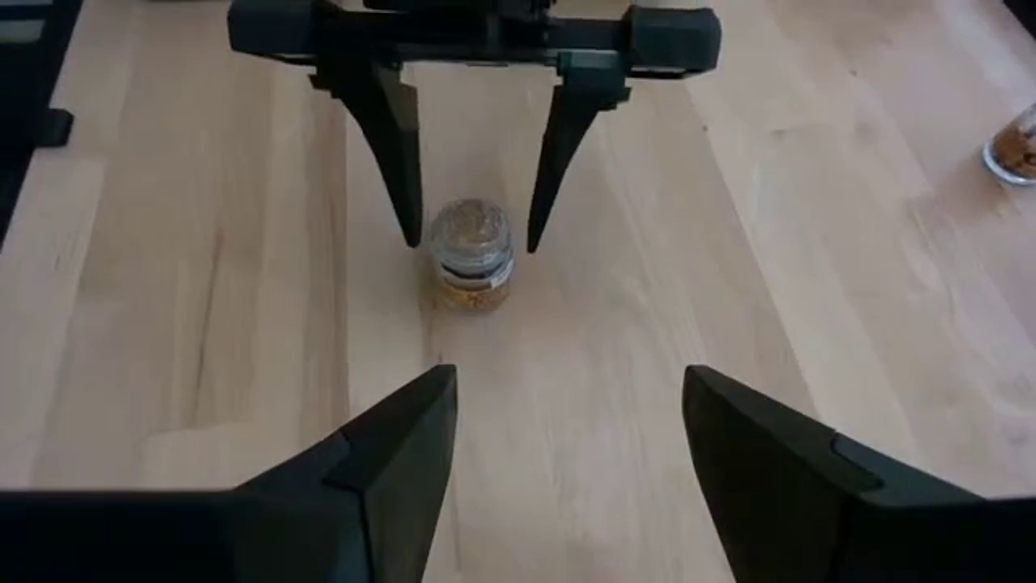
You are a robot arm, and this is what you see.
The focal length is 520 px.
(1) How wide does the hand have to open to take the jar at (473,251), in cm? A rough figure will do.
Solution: 4 cm or so.
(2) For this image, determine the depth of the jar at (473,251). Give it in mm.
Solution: I'd estimate 234 mm.
